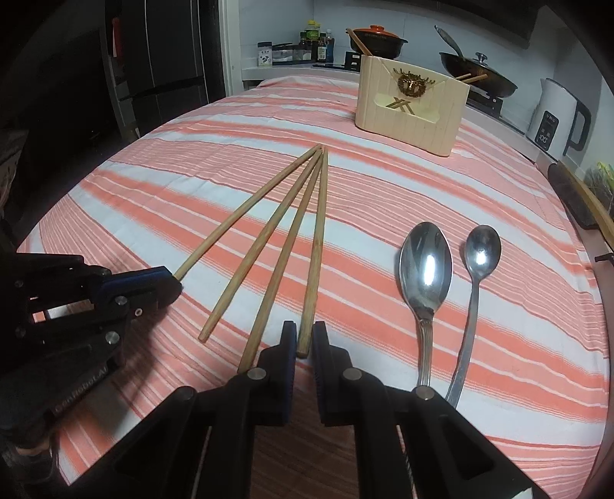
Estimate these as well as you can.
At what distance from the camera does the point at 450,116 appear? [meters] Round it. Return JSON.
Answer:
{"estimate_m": 0.23}
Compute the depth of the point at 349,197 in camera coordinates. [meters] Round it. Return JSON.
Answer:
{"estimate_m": 0.20}
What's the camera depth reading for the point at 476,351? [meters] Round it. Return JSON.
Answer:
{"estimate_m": 0.11}
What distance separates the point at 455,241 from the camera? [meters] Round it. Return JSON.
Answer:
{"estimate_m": 0.17}
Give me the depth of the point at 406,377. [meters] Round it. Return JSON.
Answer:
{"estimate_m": 0.11}
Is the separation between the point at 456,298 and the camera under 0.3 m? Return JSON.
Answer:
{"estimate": true}
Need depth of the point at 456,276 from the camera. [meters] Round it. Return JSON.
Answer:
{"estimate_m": 0.15}
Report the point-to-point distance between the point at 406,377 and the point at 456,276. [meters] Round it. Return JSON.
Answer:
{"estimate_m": 0.09}
